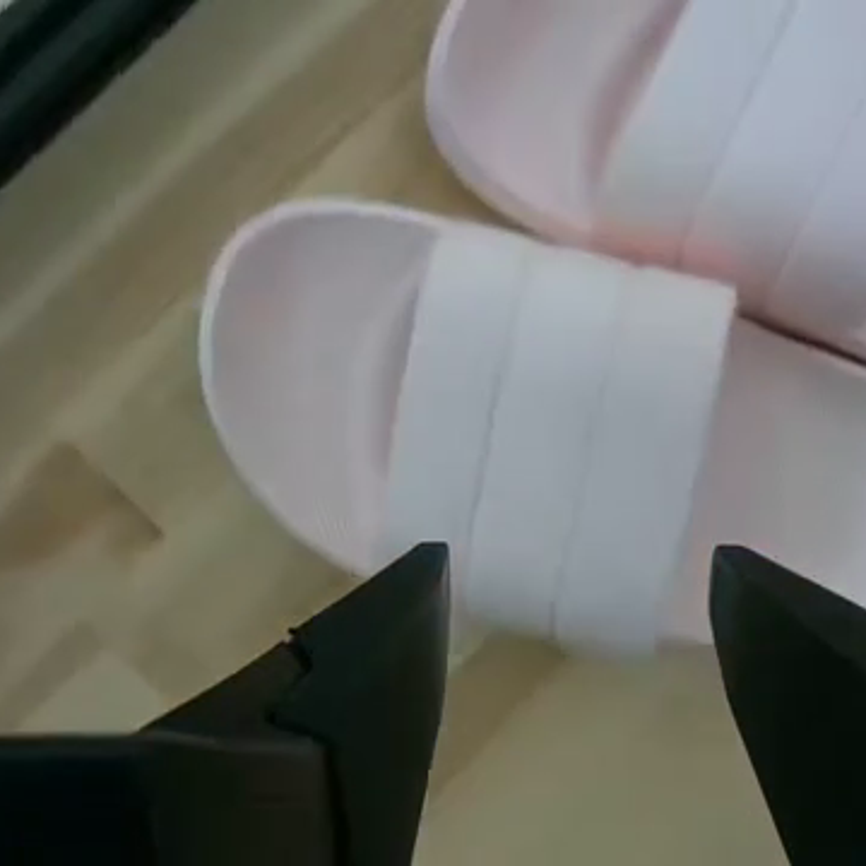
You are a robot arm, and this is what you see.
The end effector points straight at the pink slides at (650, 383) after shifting 0.8 inches to the right and 0.3 inches up.
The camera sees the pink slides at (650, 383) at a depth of 6.8 inches.
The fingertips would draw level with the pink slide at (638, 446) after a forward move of 2.6 inches.
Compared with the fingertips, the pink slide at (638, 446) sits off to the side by 0.7 inches to the right.
